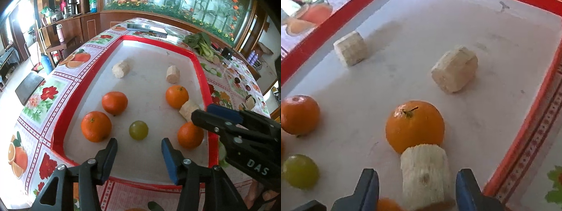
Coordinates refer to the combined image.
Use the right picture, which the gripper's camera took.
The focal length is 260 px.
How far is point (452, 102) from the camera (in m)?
0.18
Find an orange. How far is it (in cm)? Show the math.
Location: (414, 125)
Endpoints: (384, 131), (443, 119)
Size in the image = √((443 - 384)² + (131 - 119)²) = 60 px
Physical size ≈ 3.6 cm
Depth = focal length · physical size / size in the image = 260 · 3.6 / 60 = 15.6 cm
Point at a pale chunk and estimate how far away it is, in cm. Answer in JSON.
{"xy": [427, 178], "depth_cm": 12.6}
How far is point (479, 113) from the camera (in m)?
0.17
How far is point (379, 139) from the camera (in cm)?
17.8
